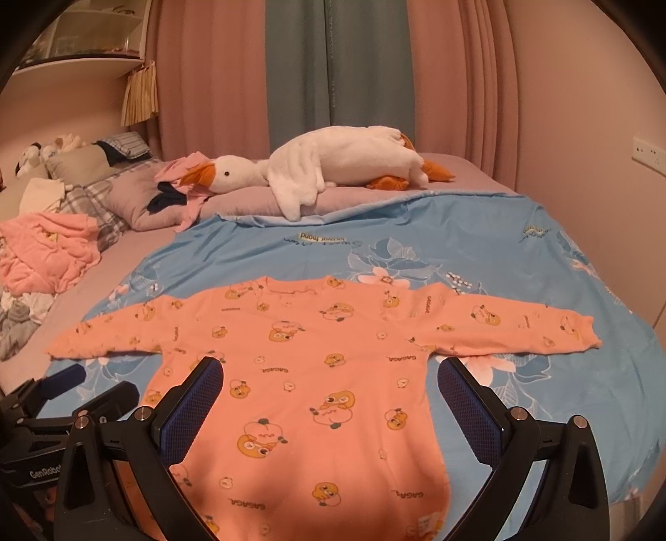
- 3D distance between the spot at 178,128 and the spot at 248,335: 1.626 meters
- camera-nearest of the spot at 535,157 and the spot at 113,279: The spot at 113,279
- range to the spot at 248,335: 0.337 meters
- range to the spot at 178,128: 1.196 meters
- closest between the spot at 504,373 and the spot at 467,161: The spot at 504,373
- distance from camera to the spot at 222,258: 0.509 meters
